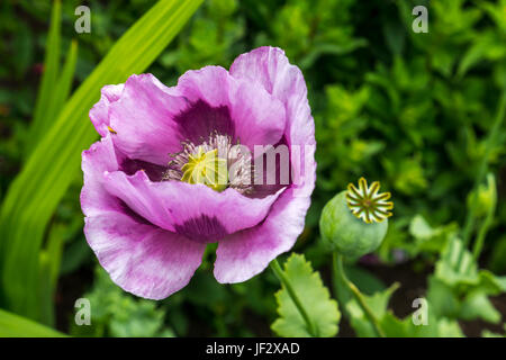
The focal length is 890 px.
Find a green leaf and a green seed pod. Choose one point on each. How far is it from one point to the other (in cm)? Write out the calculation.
Green leaf: at (308, 300), depth ≈ 44.1 cm
Green seed pod: at (355, 219), depth ≈ 36.1 cm
Gap in the image plane ≈ 4.6 cm
Depth gap = 44.1 − 36.1 = 8.0 cm
Straight-line distance = √(gap in the image plane² + depth gap²) = √(4.6² + 8.0²) = 9.2 cm
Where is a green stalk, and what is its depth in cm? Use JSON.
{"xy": [357, 295], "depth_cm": 39.4}
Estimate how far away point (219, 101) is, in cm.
36.2
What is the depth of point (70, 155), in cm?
48.3
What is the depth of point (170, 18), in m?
0.39
